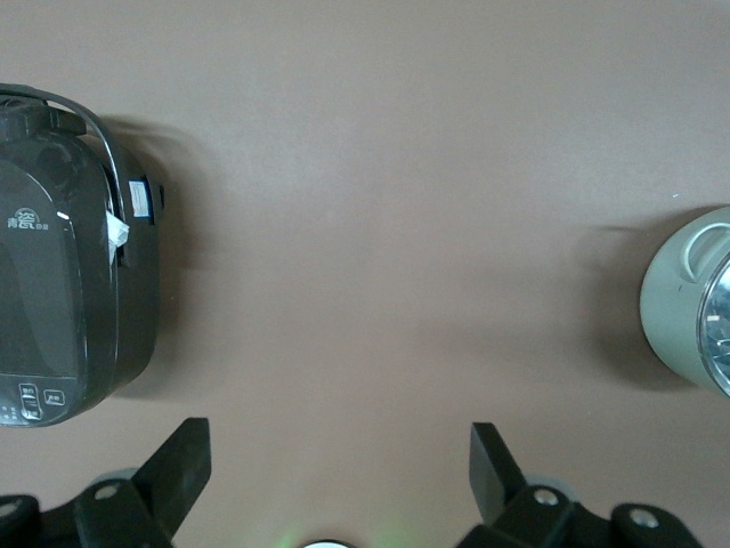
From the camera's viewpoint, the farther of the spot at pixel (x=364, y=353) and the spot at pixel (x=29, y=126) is the spot at pixel (x=364, y=353).
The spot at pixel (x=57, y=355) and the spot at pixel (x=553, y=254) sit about 628mm from each other.
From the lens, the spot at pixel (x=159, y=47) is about 607mm away.
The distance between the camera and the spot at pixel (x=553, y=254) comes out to 620mm.
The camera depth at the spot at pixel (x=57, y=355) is 479mm.
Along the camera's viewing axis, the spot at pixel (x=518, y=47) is 582mm out.
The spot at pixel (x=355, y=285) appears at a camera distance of 641mm.
